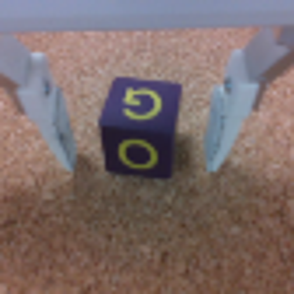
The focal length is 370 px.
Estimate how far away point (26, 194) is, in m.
0.181
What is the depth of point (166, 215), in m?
0.174
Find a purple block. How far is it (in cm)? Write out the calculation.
Position in the image: (141, 127)
Edge pixels: (132, 171), (144, 81)
Span in the image = sqrt((144 - 132)^2 + (171 - 81)^2) = 91 px
True span: about 4.4 cm
Distance = focal length * true span / span in the image = 370 * 4.4 / 91 = 17.9 cm
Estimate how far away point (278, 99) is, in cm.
22.6
